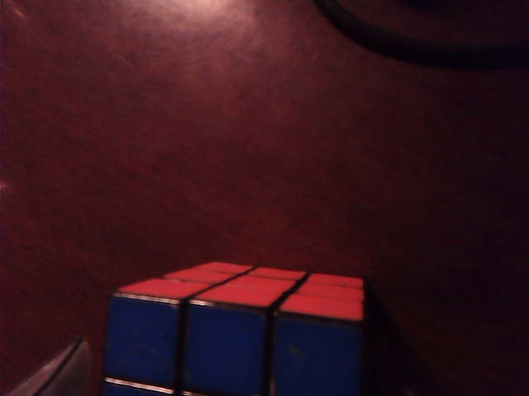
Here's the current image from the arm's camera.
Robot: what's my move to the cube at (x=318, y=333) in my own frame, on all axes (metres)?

right by 0.019 metres, then up by 0.021 metres, then back by 0.013 metres

